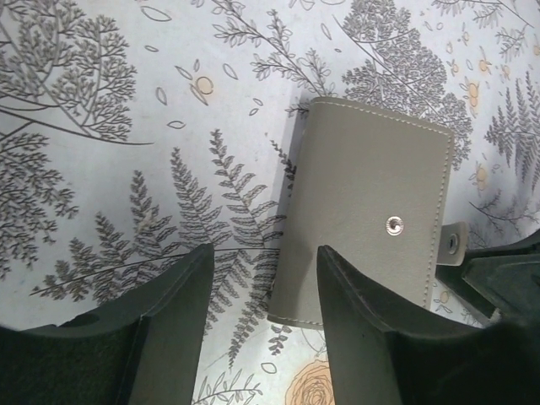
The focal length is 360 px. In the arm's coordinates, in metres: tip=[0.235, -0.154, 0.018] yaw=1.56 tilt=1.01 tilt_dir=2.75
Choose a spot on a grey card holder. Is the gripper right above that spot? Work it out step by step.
Grey card holder: pixel (367, 202)
Spot straight below the gripper: (249, 249)
Error right in the picture ≈ 0.049 m
Error up in the picture ≈ 0.022 m
Picture right, in the arm's axes = (cos(yaw), sin(yaw)) = (cos(1.56), sin(1.56)) = (0.011, 1.000)
Picture up, in the arm's axes = (-sin(yaw), cos(yaw)) = (-1.000, 0.011)
Move = error right * picture right + error up * picture up = 0.049 * (0.011, 1.000) + 0.022 * (-1.000, 0.011) = (-0.021, 0.049) m
Target = tip + move = (0.235, -0.154) + (-0.021, 0.049) = (0.214, -0.105) m
Distance to move = sqrt((-0.021)^2 + 0.049^2) = 0.053 m
Lined up (within 0.02 m)? 0.053 >= 0.02, so no
